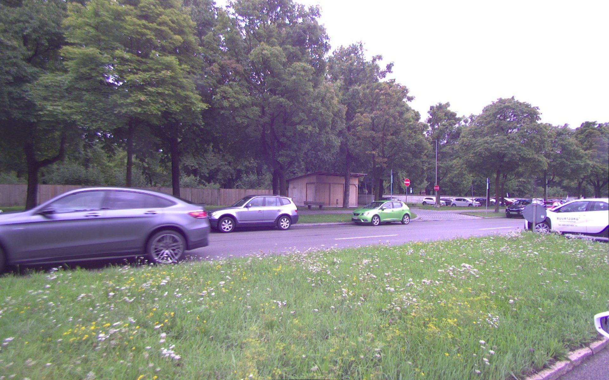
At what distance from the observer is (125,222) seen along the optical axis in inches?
239

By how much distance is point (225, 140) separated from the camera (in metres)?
25.7

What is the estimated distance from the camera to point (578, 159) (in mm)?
32777

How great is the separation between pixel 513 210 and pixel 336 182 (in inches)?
676

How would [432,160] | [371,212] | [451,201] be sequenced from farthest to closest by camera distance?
[432,160] > [451,201] > [371,212]

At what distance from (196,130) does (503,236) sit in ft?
66.3

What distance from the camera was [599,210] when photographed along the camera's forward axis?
10808 mm

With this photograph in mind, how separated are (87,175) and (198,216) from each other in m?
28.6

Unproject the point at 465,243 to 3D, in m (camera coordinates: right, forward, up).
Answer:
(4.08, 8.02, -1.27)

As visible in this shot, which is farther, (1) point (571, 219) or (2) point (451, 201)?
(2) point (451, 201)

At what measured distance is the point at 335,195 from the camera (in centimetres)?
3591

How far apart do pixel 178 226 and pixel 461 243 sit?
22.1 feet

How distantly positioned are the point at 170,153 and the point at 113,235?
1774cm

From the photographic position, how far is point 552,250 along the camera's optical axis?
659 cm

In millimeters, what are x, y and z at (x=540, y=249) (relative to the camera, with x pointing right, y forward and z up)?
(4989, 6675, -1166)

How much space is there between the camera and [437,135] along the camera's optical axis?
134ft

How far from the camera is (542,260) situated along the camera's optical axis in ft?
18.8

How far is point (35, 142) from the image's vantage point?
20.4 metres

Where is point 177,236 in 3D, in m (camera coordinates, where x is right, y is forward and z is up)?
(-2.73, 6.60, -0.89)

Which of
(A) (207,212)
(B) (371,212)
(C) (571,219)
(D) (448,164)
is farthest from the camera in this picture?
(D) (448,164)

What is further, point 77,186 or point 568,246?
point 77,186

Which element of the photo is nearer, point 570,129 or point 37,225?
point 37,225

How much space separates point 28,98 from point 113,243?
1330cm
